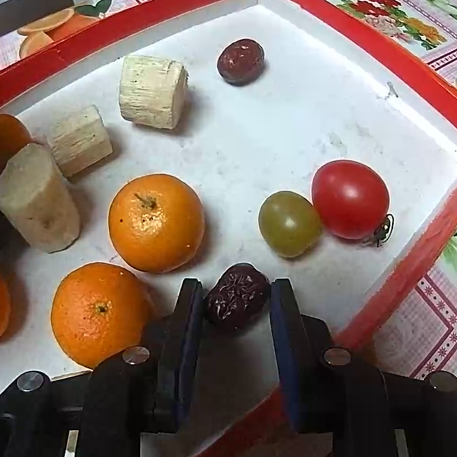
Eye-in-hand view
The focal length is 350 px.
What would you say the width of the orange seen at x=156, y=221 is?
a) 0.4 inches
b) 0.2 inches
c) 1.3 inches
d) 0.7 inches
c) 1.3 inches
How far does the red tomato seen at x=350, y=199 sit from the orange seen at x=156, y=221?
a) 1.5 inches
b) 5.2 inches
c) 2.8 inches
c) 2.8 inches
